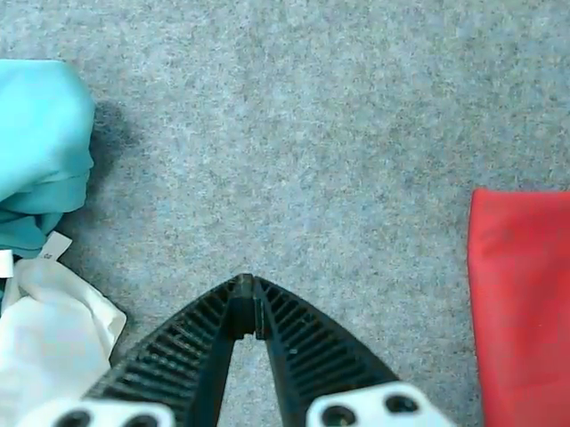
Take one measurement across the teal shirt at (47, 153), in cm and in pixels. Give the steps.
Physical size ≈ 9.3 cm
Opposite edges: (47, 60), (47, 237)
Apparent size = 237 − 60 = 177 px
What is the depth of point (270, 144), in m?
0.232
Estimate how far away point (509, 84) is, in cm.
22.2
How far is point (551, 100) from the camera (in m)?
0.221
